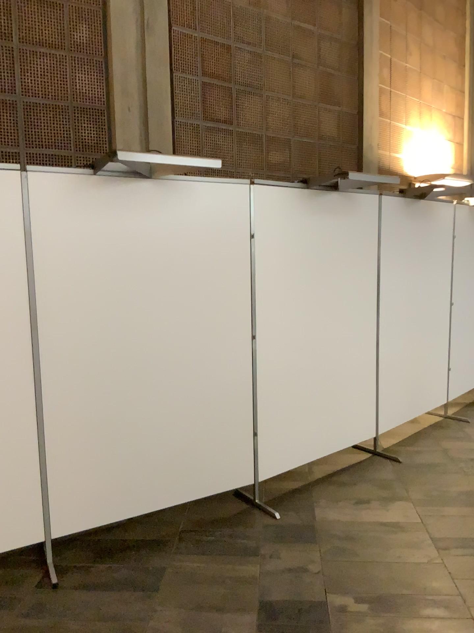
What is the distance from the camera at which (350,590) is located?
2402mm

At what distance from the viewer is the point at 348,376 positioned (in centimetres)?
377

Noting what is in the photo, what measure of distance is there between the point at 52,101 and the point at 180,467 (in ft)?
6.79

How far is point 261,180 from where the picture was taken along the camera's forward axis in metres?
3.23

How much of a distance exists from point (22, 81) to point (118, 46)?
547 mm

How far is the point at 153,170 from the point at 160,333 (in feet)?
2.86

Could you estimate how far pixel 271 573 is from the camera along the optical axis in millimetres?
2533

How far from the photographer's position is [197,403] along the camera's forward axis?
301 centimetres

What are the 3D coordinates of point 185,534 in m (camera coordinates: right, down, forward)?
(-0.29, 1.20, 2.90)

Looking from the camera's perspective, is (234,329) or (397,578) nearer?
(397,578)

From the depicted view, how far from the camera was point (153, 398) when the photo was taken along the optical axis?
9.41ft

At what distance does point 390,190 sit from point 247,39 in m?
1.45

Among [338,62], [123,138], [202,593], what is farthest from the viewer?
[338,62]

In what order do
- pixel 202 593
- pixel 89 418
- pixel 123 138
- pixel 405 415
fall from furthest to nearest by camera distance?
1. pixel 405 415
2. pixel 123 138
3. pixel 89 418
4. pixel 202 593

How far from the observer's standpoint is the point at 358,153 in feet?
13.5

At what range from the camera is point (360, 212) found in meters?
3.72

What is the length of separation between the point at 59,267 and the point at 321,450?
7.02ft

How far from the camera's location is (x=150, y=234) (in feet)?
9.08

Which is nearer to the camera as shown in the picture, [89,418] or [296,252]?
[89,418]

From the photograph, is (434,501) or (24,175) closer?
(24,175)

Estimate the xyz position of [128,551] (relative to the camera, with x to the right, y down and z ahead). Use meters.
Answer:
(-0.57, 1.23, 2.75)

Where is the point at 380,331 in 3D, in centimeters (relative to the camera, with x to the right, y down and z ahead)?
(107, 13, 397)

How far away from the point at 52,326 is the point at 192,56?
180 cm
